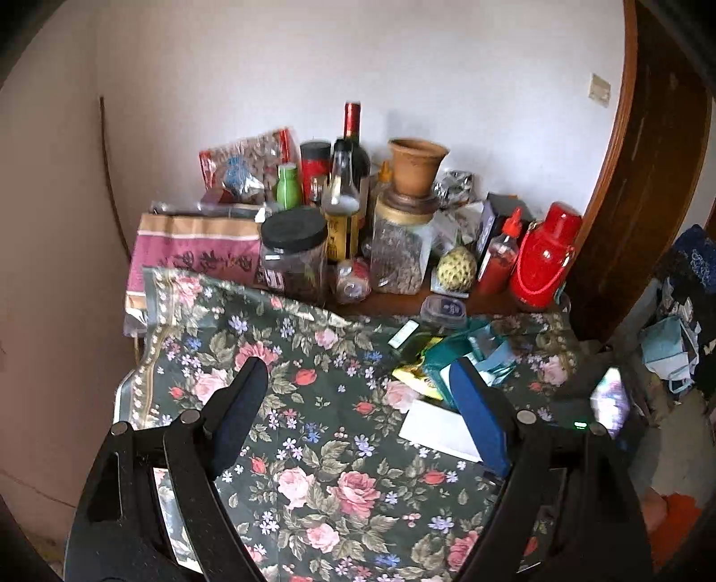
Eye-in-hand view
Q: Which one is deeper in the image, the spot at pixel [395, 229] or the spot at pixel [535, 210]?
A: The spot at pixel [535, 210]
Q: Relative to the camera, is the spot at pixel [186, 233] nearer than the spot at pixel [464, 475]?
A: No
Q: Verify: the spot at pixel [556, 442] has smaller depth from the camera than the red thermos located at [544, 258].
A: Yes
Q: Looking at this photo, what's the depth of the clay pot located at [416, 166], in cm?
A: 33.7 centimetres
